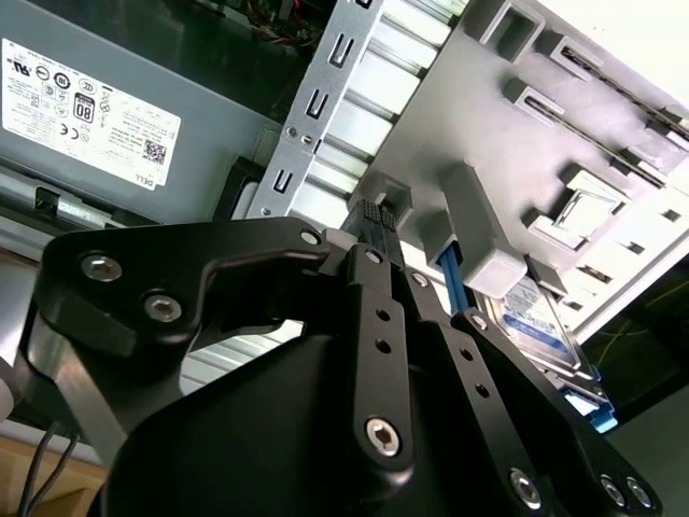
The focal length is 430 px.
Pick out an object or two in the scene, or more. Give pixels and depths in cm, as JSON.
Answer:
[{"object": "grey holder plate", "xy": [506, 141], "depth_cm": 34.0}, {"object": "disk", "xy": [540, 319], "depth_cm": 32.4}]

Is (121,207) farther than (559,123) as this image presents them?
No

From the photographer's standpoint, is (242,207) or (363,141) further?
(363,141)

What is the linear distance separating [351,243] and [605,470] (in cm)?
8.8

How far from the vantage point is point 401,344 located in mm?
89

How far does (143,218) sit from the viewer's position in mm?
219

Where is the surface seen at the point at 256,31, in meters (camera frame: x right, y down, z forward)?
(-0.060, -0.156, 0.293)

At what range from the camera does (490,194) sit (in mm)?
366

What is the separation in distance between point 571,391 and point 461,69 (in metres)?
0.24

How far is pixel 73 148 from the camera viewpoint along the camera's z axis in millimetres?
201

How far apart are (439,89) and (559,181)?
0.13m

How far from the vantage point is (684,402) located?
61.17 inches

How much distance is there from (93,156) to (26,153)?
33 mm

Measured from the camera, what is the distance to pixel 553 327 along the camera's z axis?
1.058 ft

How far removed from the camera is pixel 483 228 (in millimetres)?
264

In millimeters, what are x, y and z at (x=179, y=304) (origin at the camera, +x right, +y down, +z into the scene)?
(-29, 8, 74)

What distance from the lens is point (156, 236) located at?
86 mm

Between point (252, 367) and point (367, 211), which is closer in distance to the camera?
point (252, 367)
